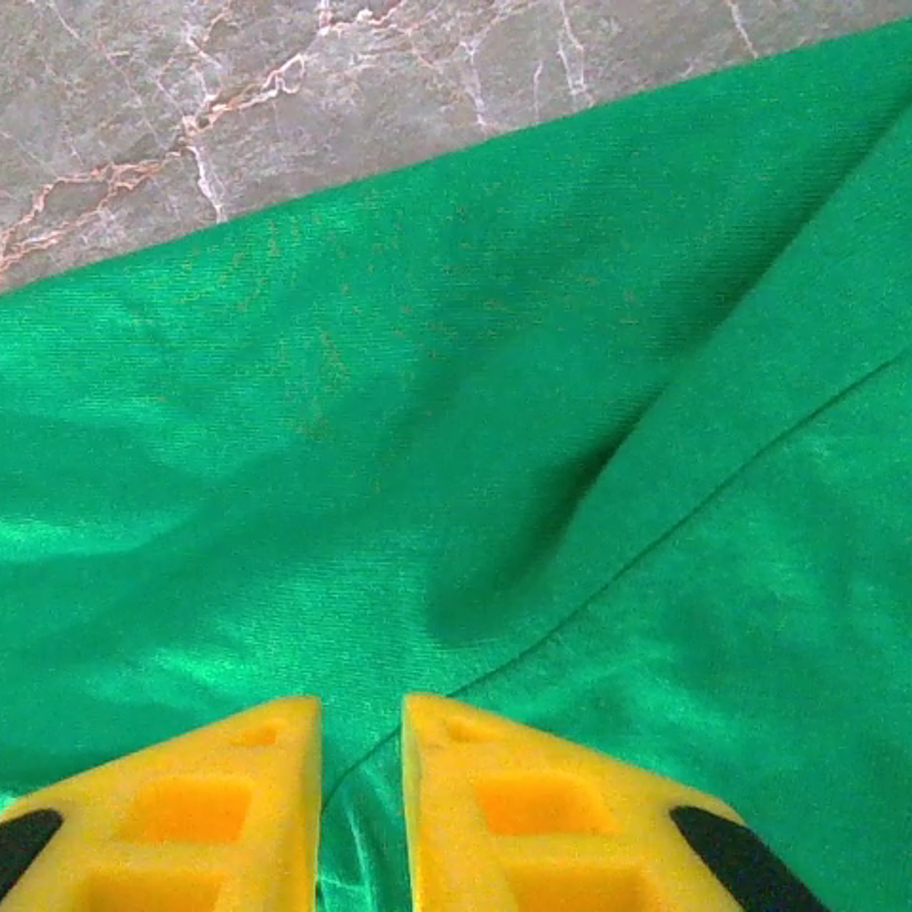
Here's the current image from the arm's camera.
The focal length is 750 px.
[request] For the next grasp on the green cloth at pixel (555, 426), shift left or shift right? Reply in plain English.
[reply] Horizontally, the green cloth is offset from the gripper to the right.
[request] Please report the up or down distance, in the wrist camera image, between the gripper's pointing line and the green cloth. Reply in plain English.
[reply] The TCP, moving up or down in the tool frame to center on the green cloth, needs to go 2.4 centimetres up.
[request] Let me know the depth of the green cloth. Reply in plain English.
[reply] As far as I can tell, the green cloth is 11.8 centimetres from the camera.
